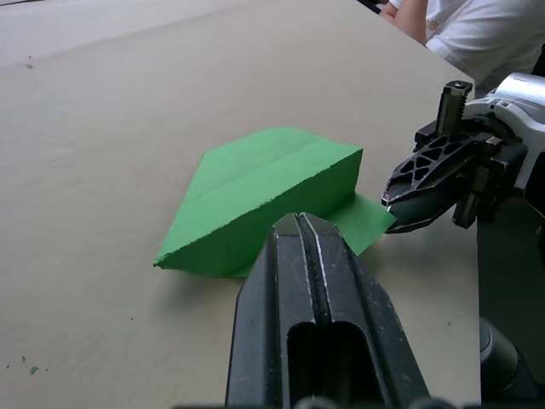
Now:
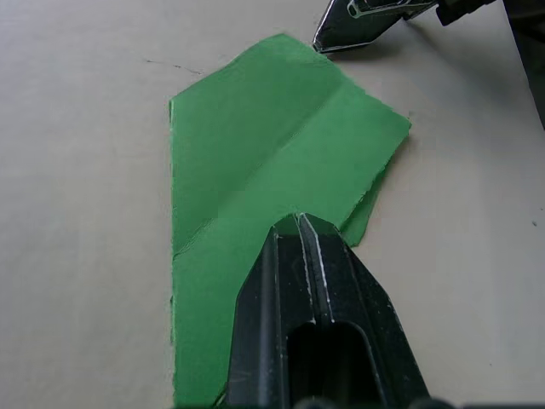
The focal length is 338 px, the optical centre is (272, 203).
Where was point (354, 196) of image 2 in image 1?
hidden
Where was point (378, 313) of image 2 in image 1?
on the gripper
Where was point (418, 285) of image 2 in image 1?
hidden
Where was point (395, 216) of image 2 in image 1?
hidden
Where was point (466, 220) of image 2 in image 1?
[401, 306]
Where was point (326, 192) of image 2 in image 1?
hidden
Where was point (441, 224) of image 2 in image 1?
hidden
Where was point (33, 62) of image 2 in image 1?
[183, 150]
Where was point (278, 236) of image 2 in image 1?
on the gripper
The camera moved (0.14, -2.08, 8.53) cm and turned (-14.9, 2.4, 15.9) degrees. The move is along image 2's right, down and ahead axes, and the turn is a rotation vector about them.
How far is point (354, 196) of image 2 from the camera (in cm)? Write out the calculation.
Same point in image 1: hidden, so can't triangulate
Estimated depth ≈ 11.9 cm
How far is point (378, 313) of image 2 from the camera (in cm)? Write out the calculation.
Same point in image 1: it moves with the camera, so can't triangulate
Estimated depth ≈ 6.2 cm
